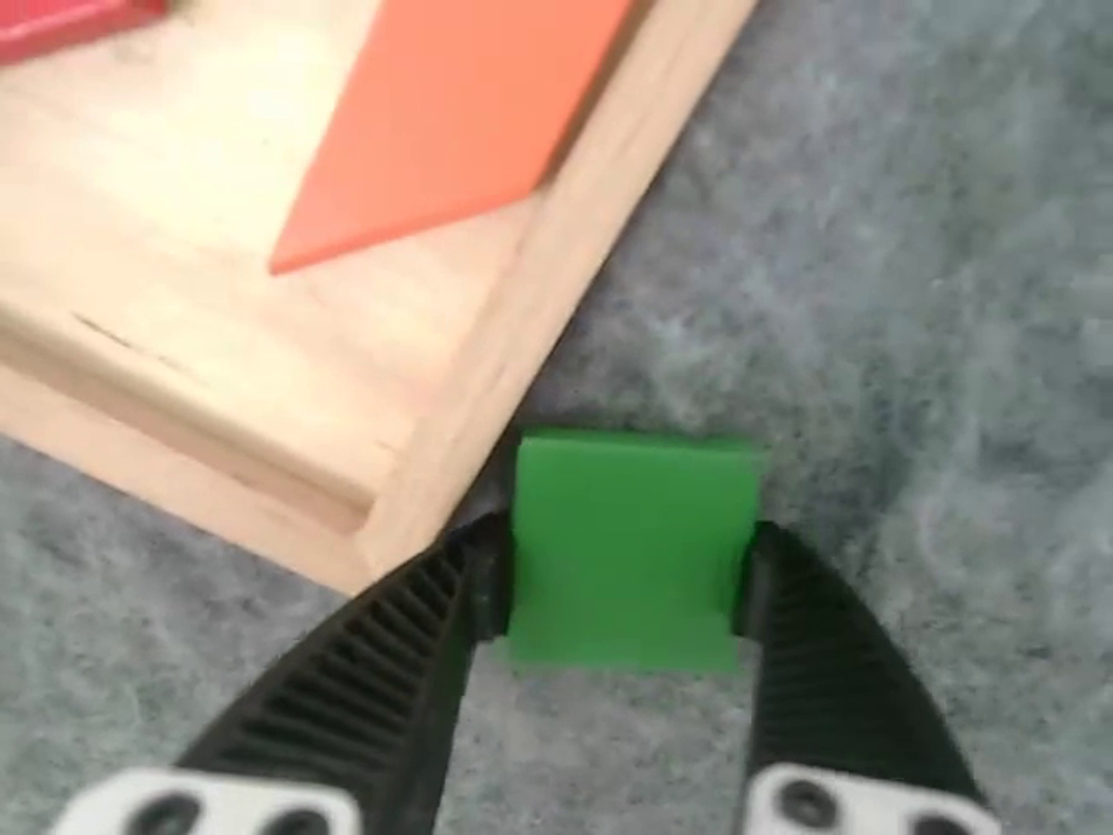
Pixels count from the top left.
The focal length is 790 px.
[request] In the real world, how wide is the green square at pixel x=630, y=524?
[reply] Probably around 35 mm.
